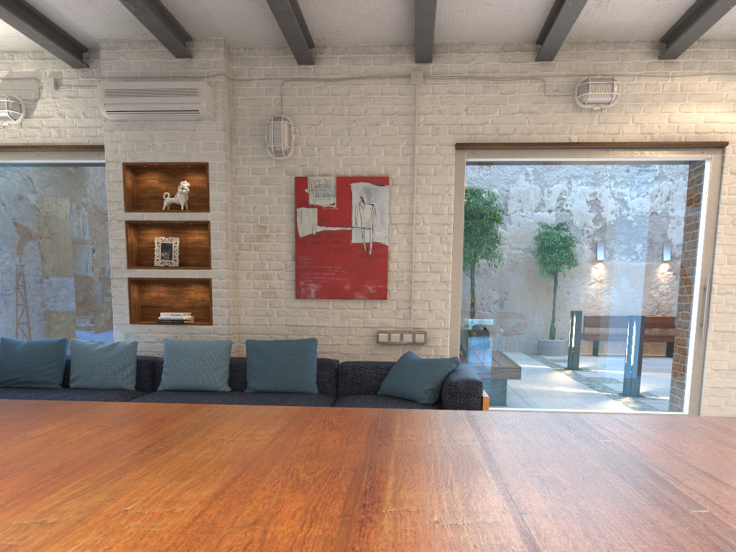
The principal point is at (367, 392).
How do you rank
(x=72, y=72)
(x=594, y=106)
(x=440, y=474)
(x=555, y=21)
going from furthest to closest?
(x=72, y=72) > (x=594, y=106) > (x=555, y=21) > (x=440, y=474)

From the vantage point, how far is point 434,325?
506 cm

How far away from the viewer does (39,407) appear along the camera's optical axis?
1190 mm

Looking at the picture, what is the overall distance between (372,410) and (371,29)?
426 cm

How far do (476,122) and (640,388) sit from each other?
2490 mm

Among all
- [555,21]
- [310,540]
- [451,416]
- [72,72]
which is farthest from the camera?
[72,72]

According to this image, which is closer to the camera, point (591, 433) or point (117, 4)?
point (591, 433)

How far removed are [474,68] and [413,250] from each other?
142 cm

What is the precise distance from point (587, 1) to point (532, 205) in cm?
139

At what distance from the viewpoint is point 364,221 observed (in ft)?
16.2

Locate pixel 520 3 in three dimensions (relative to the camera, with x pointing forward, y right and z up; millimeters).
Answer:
(4102, 1000, 2546)

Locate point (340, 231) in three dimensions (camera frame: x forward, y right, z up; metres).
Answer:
(4.97, -0.22, 1.28)

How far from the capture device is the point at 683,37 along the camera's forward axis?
424 cm

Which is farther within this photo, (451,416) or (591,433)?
(451,416)

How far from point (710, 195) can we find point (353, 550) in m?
5.27

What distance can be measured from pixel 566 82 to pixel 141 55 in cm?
321

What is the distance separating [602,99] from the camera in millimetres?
4590

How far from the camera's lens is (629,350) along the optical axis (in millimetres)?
5074

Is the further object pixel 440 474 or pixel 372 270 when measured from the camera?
pixel 372 270

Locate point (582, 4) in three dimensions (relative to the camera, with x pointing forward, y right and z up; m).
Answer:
(3.80, 1.30, 2.35)

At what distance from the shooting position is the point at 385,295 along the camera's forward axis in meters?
5.02

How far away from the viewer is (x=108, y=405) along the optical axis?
3.98 ft

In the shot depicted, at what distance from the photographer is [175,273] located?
16.3ft
